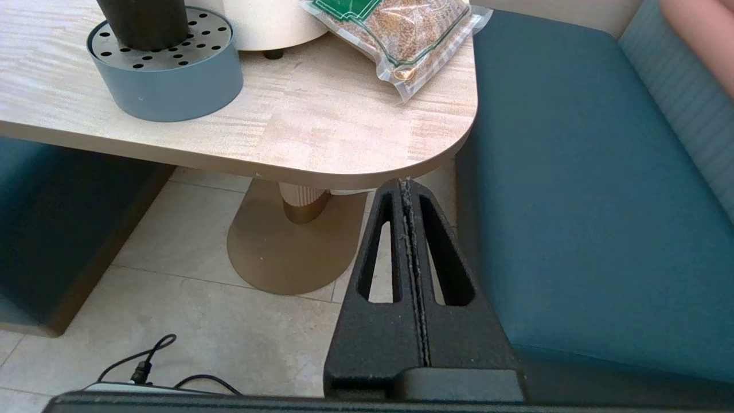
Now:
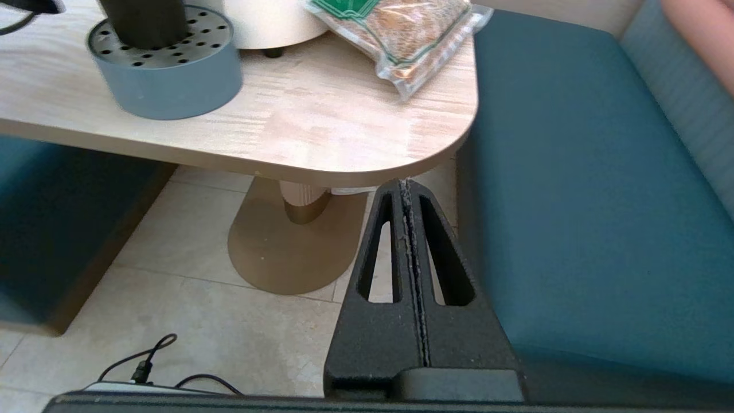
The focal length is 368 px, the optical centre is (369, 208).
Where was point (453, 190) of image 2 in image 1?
[452, 190]
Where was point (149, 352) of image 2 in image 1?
[148, 352]
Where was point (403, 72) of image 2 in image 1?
[404, 74]
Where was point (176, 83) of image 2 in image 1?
[176, 85]
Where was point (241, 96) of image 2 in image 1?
[241, 97]
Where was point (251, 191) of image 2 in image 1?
[250, 191]
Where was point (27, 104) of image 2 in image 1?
[26, 105]
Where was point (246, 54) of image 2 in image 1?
[246, 56]
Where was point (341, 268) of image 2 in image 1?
[340, 268]
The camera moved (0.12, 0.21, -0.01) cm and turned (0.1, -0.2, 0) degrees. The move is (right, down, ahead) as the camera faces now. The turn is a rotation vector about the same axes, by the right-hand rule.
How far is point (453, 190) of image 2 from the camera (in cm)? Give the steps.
Match in image 1: (452, 190)
Lens distortion: small
Without the rotation = (452, 190) rotated by (-0.1, 0.2, 0) degrees = (453, 191)
Disparity in y = 191 - 190 = 1 px, too small to triangulate
Estimated depth ≈ 110.0 cm
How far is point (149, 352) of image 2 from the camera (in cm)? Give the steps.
Match in image 1: (148, 352)
Lens distortion: small
Without the rotation = (148, 352) rotated by (-0.1, 0.2, 0) degrees = (150, 352)
Disparity in x = 150 - 149 = 1 px, too small to triangulate
Estimated depth ≈ 81.0 cm
